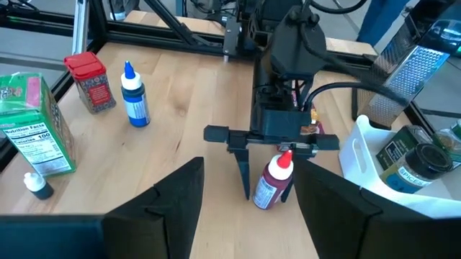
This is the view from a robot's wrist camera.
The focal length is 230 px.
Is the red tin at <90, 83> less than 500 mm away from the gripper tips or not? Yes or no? Yes
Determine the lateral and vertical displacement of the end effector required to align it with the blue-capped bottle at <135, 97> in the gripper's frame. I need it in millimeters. 155 mm to the left, 25 mm down
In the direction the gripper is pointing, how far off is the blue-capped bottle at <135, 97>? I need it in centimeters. About 25.4 cm
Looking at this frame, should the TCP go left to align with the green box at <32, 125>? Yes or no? Yes
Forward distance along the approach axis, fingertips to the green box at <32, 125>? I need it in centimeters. About 14.5 cm
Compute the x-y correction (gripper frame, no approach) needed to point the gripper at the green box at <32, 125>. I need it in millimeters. 229 mm to the left, 32 mm down
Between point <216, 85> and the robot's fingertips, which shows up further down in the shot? The robot's fingertips
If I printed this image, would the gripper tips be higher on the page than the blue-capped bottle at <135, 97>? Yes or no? No
